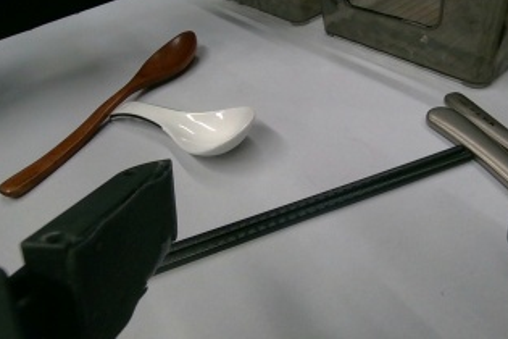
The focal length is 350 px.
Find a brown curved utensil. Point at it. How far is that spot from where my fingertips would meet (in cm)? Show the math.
Where the fingertips would meet: at (333, 166), depth ≈ 11.2 cm
Brown curved utensil: at (170, 60), depth ≈ 28.7 cm
Ahead = object depth - fingertip depth = 28.7 - 11.2 = 17.5 cm
Right of the fingertips ≈ -12.0 cm
Down from the fingertips ≈ -7.6 cm
Distance = √(ahead² + right² + down²) = √(17.5² + (-12.0)² + (-7.6)²) = 22.5 cm
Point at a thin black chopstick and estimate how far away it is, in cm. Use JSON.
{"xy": [199, 246], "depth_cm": 16.5}
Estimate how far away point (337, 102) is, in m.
0.231
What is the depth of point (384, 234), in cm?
15.5
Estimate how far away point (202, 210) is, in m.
0.183
